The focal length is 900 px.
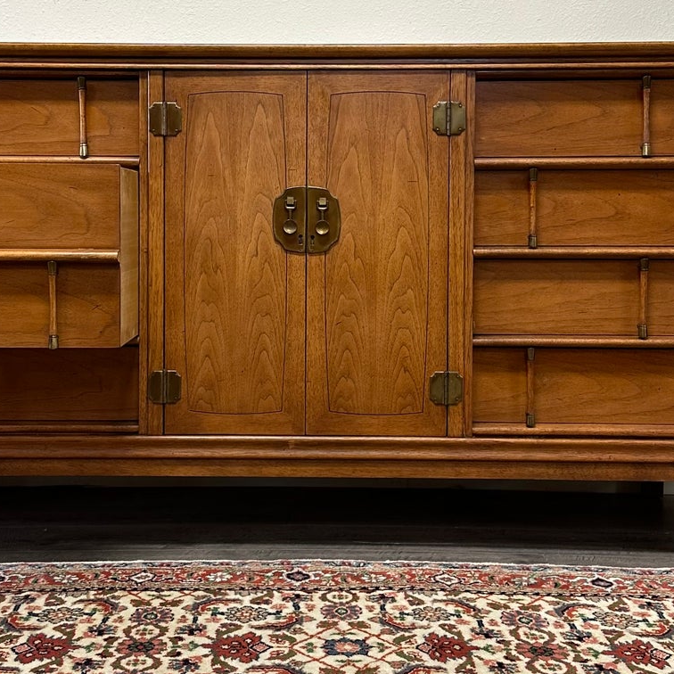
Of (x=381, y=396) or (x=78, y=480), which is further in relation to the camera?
(x=78, y=480)

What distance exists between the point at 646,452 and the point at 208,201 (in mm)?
923

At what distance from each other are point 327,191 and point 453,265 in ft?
0.88

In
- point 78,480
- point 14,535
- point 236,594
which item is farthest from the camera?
point 78,480

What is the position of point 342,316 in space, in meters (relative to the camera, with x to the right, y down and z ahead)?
(0.01, -0.04, 1.66)

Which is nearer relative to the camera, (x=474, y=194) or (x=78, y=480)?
(x=474, y=194)

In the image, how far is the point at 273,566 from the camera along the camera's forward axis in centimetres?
165

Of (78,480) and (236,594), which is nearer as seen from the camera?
(236,594)

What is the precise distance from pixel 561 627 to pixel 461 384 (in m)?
0.45

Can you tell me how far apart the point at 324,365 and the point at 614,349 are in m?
0.54

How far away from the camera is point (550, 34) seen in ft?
6.96

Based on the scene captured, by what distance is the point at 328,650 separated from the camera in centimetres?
133

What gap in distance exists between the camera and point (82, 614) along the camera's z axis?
1.43 meters

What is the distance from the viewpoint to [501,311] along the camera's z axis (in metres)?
1.70

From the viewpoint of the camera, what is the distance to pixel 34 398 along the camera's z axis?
5.48 ft

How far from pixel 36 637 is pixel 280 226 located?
79cm

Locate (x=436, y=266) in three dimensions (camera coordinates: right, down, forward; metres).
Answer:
(0.18, -0.13, 1.65)

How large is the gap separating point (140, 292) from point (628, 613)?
3.23ft

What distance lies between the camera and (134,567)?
165 cm

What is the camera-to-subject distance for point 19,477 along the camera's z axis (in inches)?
86.1

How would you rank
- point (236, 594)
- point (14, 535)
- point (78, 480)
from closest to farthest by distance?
point (236, 594), point (14, 535), point (78, 480)

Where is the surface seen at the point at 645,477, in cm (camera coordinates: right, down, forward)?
(56, 25, 170)

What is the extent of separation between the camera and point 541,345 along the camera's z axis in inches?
66.7
